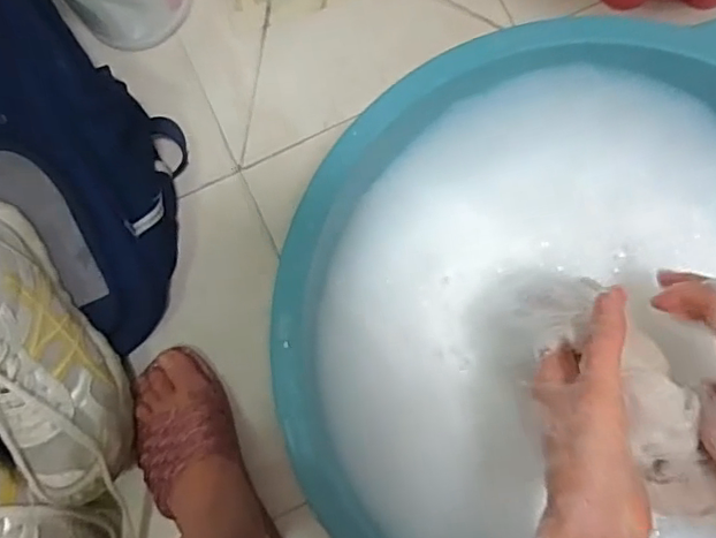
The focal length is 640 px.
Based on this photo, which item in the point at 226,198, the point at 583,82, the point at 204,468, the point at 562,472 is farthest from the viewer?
the point at 226,198

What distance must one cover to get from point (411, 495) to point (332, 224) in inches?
7.00

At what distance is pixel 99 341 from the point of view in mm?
540

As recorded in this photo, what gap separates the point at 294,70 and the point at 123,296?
0.27m

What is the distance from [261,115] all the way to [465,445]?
1.189 feet

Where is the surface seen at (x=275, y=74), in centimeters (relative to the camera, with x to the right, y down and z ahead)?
(-8.1, -19.1, 62.0)

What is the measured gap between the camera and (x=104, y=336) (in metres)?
0.55

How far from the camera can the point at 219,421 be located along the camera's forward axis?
21.50 inches

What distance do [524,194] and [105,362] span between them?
0.36 meters

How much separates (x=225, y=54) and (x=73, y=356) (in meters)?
0.32

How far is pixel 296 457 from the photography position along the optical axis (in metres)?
0.38

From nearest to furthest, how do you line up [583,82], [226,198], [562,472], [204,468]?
[562,472], [583,82], [204,468], [226,198]

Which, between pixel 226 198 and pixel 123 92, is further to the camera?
pixel 226 198

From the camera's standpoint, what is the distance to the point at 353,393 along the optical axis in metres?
0.42

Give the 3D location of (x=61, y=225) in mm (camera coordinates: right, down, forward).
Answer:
(-252, -37, 538)

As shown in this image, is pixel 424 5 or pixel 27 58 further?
pixel 424 5

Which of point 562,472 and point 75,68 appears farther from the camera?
point 75,68

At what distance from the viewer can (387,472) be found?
16.11 inches

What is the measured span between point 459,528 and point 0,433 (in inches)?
13.78

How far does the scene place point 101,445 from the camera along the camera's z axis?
1.688 feet

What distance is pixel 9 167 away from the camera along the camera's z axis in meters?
0.52

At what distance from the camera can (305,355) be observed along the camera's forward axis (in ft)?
1.35

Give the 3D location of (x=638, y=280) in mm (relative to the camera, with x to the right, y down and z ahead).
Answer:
(205, 8, 479)
